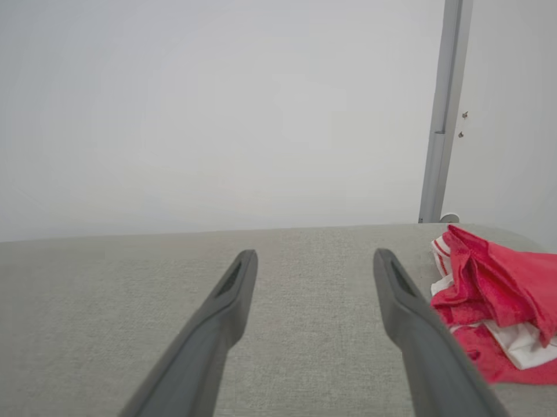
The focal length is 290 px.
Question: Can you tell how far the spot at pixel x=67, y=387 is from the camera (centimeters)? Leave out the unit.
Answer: 25.1

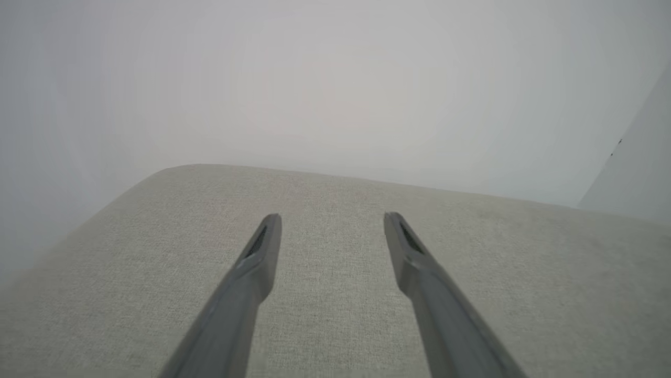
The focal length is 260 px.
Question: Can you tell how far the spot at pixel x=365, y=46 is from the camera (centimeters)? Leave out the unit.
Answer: 50.3

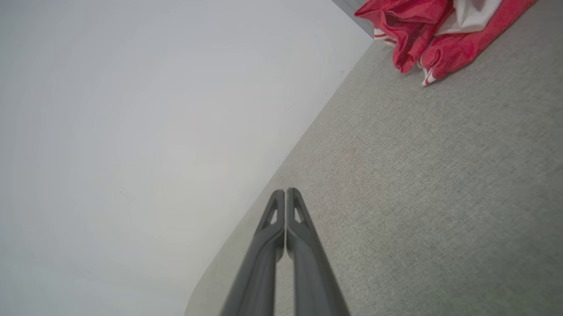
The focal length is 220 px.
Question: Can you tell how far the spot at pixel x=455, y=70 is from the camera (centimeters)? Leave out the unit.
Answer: 19.3

